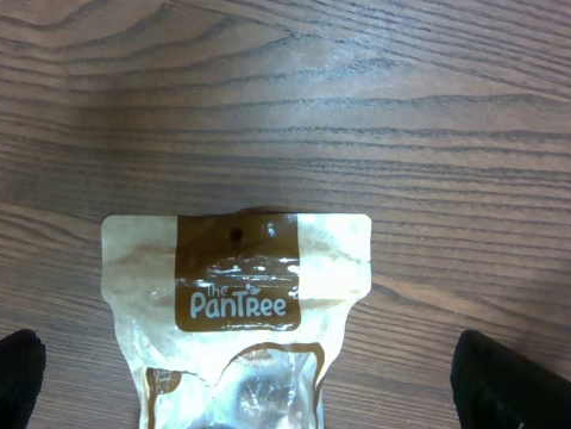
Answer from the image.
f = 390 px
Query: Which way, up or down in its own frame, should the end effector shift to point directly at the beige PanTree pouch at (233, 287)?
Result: down
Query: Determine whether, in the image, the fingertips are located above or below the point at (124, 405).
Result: above
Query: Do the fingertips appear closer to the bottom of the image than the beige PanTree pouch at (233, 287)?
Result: yes
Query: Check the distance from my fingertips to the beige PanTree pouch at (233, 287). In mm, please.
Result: 120
